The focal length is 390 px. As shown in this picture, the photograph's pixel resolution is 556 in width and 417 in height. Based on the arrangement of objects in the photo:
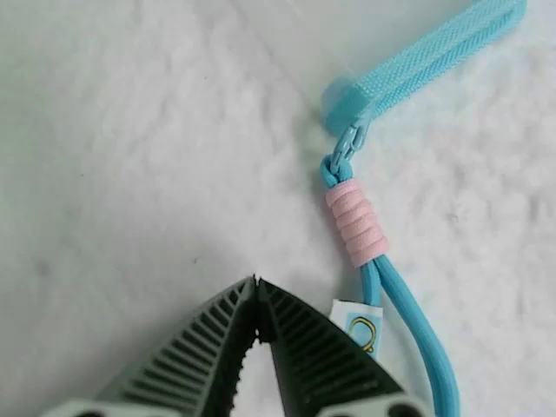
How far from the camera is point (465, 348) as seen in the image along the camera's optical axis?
16.0 centimetres

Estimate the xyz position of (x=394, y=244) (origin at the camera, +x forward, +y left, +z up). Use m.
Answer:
(0.166, -0.049, -0.015)

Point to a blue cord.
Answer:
[417,334]

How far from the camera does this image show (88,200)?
0.157 metres

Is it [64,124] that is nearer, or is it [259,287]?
[259,287]

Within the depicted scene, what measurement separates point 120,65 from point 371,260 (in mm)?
134

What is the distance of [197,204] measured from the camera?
16.2cm

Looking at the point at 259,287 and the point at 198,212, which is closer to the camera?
the point at 259,287

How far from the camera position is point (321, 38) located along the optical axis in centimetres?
17.8

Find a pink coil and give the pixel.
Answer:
(356,224)

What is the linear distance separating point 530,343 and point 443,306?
3.9 centimetres

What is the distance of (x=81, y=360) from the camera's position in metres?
0.146

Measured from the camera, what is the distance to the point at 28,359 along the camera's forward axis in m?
0.143

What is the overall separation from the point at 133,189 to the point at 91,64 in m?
0.058

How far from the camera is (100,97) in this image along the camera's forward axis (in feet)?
0.543

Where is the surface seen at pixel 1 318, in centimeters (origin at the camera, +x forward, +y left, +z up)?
(14.4, 10.1, -4.0)

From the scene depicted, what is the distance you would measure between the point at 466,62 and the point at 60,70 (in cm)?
18.0

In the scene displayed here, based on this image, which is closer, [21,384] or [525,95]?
[21,384]

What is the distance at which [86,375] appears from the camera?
5.71 inches
